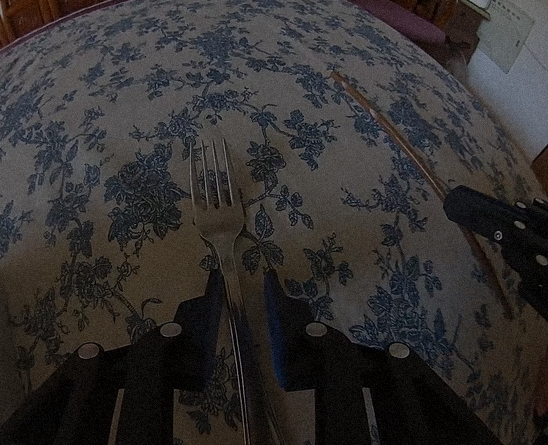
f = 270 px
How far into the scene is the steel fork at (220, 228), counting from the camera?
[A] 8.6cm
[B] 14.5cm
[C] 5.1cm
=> B
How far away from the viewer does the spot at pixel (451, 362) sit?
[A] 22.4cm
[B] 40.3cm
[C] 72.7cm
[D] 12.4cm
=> D
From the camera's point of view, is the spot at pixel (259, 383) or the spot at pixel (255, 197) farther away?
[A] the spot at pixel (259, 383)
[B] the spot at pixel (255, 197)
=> B
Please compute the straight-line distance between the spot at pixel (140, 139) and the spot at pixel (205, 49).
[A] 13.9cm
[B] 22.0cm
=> A
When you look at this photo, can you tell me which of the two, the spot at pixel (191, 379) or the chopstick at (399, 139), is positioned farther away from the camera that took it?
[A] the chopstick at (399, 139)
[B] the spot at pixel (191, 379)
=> A
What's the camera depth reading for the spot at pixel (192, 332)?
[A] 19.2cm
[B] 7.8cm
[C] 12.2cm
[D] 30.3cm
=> B
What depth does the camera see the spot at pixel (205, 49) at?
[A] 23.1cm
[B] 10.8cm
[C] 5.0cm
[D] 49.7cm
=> A
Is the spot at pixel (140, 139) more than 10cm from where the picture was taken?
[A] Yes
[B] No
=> A
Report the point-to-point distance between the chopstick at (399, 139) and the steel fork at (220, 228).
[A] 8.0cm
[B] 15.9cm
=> B
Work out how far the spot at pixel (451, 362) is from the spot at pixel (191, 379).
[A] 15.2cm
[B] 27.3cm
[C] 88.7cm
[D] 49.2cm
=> A
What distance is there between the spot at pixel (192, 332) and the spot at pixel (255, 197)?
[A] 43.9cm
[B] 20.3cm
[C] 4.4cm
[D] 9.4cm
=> D
